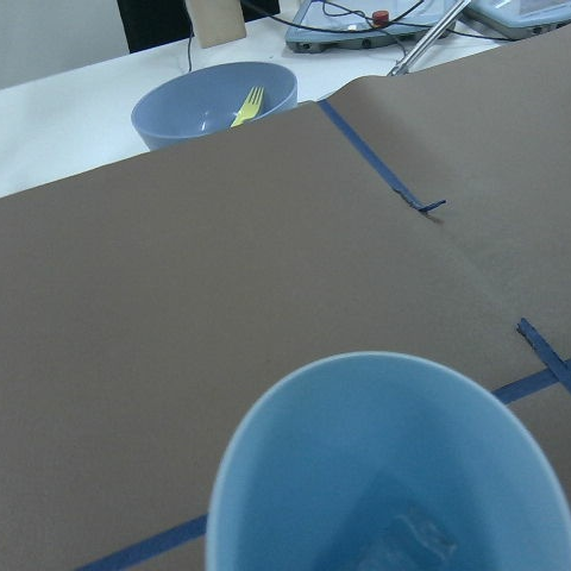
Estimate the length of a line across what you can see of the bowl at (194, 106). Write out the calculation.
Real size ≈ 19.6 cm
Edges: (134, 123), (293, 74)
Size in pixels = √((293 − 134)² + (123 − 74)²) = 166 px
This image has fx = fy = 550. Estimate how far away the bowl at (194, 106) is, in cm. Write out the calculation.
Distance from the camera = focal length × real size / size in pixels = 550 × 19.6 / 166 = 64.9 cm
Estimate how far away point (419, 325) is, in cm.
33.4
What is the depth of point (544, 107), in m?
0.501
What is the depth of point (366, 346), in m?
0.328
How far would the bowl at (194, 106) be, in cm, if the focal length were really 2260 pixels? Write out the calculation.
Distance from the camera = focal length × real size / size in pixels = 2260 × 19.6 / 166 = 266.8 cm
